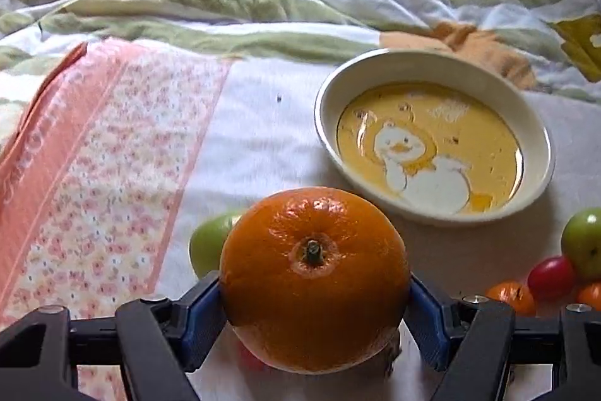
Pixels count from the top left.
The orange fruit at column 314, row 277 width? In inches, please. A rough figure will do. The orange fruit at column 314, row 277: about 2 inches.
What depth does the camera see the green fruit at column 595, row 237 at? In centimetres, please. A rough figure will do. 29 centimetres or so.
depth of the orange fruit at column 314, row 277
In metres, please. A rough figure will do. Looks like 0.12 metres.
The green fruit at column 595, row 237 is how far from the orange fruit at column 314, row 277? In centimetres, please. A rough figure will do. It comes to 26 centimetres.
